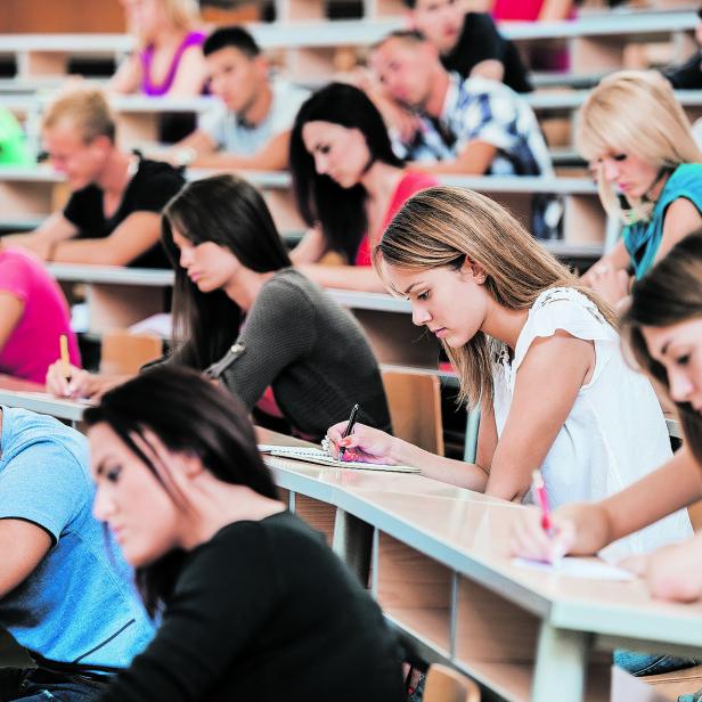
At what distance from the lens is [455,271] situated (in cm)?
461

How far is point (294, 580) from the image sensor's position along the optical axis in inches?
109

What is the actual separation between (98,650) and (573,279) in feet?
3.83

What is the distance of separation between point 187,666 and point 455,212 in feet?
6.67

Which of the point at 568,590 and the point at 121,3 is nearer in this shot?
the point at 568,590

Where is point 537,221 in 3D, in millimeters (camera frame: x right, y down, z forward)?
(694, -482, 9836)

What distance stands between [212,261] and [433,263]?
6.49ft

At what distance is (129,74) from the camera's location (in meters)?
13.3

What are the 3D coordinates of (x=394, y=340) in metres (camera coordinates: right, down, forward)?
(0.13, -0.03, 8.02)

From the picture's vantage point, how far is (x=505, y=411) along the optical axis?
495cm

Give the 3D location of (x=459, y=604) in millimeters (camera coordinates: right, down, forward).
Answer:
(146, 341, 3549)

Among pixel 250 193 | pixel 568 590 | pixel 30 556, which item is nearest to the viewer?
pixel 568 590

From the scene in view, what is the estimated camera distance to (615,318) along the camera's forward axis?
4.67 metres

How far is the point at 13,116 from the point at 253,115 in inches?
87.7

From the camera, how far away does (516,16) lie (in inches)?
506

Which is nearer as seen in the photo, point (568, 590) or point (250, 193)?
point (568, 590)

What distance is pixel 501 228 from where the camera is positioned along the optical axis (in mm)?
4633

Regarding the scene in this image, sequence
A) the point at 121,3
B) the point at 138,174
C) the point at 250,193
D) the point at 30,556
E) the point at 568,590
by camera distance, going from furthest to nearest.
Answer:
1. the point at 121,3
2. the point at 138,174
3. the point at 250,193
4. the point at 30,556
5. the point at 568,590

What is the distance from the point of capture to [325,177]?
8.04m

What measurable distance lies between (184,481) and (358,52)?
36.4ft

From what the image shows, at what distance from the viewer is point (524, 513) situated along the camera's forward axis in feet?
11.9

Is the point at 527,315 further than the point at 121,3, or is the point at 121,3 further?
the point at 121,3

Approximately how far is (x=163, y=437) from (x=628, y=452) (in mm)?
1810
